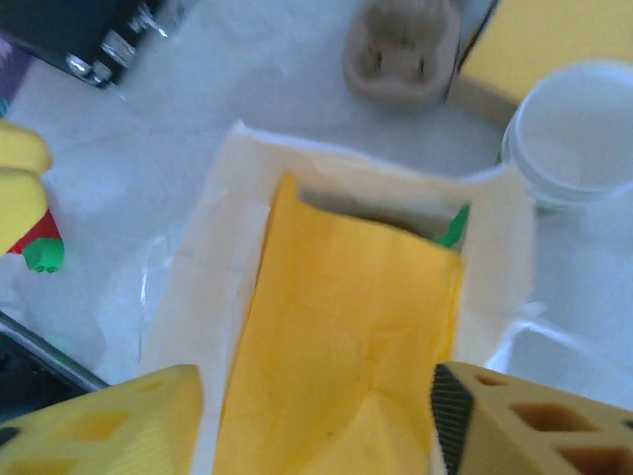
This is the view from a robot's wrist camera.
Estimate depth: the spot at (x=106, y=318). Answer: Close to 46 cm.
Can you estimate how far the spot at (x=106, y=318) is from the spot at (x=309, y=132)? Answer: It comes to 33 cm.
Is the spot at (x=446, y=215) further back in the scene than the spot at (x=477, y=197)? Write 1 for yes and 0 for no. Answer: 1
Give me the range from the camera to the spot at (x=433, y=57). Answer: Close to 38 cm.
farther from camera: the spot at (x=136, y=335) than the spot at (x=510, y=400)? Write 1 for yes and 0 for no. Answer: 1
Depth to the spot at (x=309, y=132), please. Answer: The camera is 44 cm from the spot at (x=309, y=132).
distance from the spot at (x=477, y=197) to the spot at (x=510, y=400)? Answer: I'd say 15 cm.
